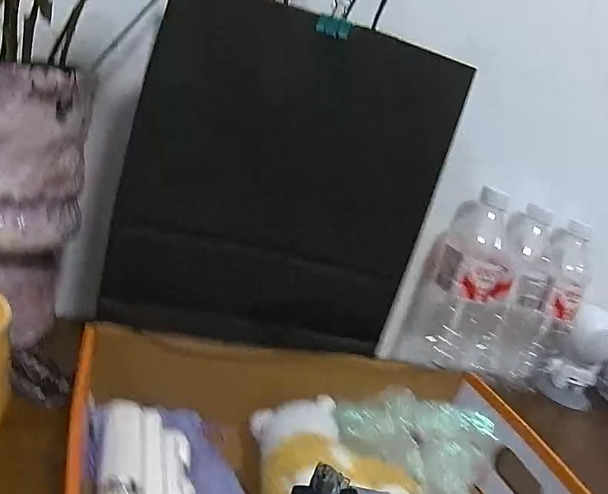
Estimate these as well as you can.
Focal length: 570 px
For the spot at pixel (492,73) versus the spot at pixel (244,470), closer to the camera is the spot at pixel (244,470).
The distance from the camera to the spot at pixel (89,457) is 28.9 centimetres.
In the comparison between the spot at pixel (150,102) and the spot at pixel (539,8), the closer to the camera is the spot at pixel (150,102).
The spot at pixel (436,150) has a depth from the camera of 46.0 centimetres.
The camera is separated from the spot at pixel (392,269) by 48.7 centimetres.
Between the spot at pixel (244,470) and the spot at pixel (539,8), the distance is 54.8 centimetres.
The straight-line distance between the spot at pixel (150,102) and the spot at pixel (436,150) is 23.0 centimetres.
